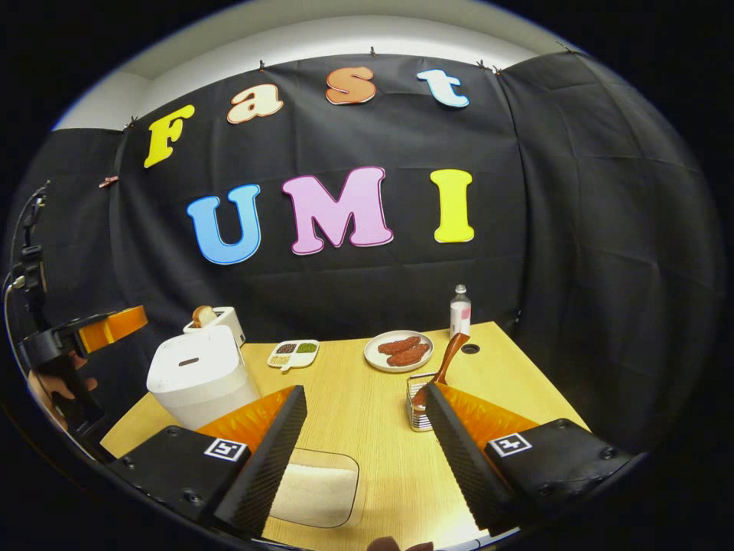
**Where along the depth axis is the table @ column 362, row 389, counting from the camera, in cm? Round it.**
53 cm

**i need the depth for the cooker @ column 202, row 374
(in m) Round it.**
0.35 m

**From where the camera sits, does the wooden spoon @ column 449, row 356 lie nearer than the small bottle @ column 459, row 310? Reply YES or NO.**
YES

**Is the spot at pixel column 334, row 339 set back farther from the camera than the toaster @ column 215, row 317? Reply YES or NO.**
YES

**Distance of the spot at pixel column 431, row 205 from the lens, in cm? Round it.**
81 cm

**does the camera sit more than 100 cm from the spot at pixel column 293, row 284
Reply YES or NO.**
NO

